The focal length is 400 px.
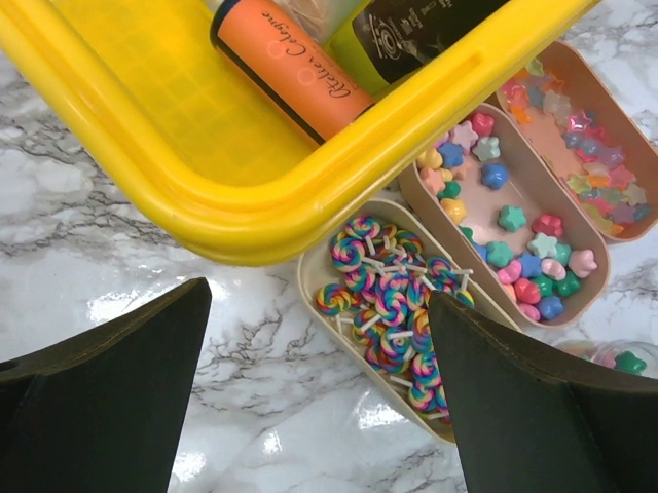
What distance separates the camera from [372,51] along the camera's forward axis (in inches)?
11.33

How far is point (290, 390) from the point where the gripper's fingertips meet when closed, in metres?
0.18

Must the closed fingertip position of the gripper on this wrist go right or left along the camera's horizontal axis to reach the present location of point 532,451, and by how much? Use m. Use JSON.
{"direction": "right", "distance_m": 0.042}

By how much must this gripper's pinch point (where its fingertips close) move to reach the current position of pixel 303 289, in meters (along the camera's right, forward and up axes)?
(-0.015, 0.157, -0.010)

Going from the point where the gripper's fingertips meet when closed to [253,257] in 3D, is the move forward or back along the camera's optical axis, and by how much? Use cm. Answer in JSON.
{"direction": "back", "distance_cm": 6.8}

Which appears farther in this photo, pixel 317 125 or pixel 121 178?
pixel 317 125

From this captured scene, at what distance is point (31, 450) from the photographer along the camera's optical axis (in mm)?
64

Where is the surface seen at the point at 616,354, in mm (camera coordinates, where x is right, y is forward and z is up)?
(246, 344, -89)

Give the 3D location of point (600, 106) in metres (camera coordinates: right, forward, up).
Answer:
(0.242, 0.358, 0.131)

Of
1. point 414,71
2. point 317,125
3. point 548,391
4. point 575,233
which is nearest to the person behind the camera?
point 548,391

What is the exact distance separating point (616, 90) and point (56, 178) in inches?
20.48

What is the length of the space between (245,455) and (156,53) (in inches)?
12.43

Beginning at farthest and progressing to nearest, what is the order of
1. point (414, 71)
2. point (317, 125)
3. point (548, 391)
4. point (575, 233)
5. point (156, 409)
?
point (575, 233), point (317, 125), point (414, 71), point (156, 409), point (548, 391)

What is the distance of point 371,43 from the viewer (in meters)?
0.28

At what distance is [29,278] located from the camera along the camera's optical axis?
279 mm

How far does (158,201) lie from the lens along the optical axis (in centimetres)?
7.2

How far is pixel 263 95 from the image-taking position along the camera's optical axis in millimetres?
326

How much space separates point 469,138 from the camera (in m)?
0.33

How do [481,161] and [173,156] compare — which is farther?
[481,161]

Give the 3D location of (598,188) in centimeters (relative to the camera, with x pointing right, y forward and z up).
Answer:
(24.3, 36.2, 5.7)

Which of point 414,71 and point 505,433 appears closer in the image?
point 505,433

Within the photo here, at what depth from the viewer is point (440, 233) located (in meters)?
0.31

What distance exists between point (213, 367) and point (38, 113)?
9.09 inches

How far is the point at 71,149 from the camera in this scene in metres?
0.30

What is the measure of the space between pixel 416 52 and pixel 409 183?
0.09 meters

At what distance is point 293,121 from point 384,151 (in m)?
0.25

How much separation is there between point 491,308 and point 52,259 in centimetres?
32.0
